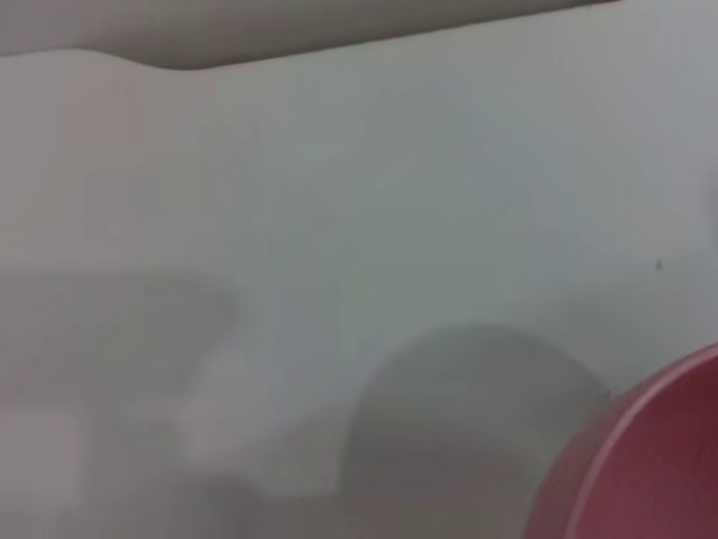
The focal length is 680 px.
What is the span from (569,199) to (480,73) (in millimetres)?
94

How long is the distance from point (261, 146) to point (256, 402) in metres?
0.136

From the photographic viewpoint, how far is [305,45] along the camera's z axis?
40.8 cm

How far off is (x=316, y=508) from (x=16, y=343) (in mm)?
142

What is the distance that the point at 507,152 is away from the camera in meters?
0.387

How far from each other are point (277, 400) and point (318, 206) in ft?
0.339

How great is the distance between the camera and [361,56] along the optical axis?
0.395 metres

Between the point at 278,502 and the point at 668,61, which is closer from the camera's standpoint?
the point at 278,502

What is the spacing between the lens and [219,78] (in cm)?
36.9

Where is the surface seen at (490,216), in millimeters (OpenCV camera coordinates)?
(74, -30, 366)

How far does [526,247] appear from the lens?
0.361 metres

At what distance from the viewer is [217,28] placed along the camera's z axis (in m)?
0.369

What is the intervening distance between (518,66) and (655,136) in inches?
3.63

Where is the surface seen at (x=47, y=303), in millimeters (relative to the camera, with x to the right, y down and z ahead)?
(-131, 13, 296)

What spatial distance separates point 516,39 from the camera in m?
0.426

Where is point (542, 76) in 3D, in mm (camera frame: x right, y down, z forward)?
(116, -119, 418)

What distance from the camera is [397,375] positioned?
315 mm

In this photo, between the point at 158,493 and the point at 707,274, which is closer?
the point at 158,493

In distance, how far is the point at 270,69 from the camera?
378mm

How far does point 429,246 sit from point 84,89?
191 millimetres

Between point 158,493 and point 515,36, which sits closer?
point 158,493
